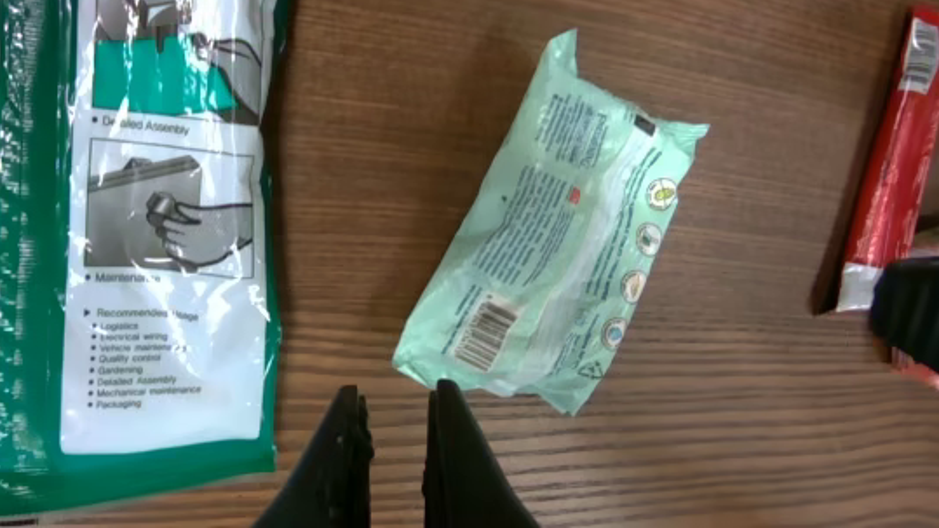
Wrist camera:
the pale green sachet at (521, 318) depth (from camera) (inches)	8
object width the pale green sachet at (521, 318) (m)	0.07
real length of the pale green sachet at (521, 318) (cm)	12
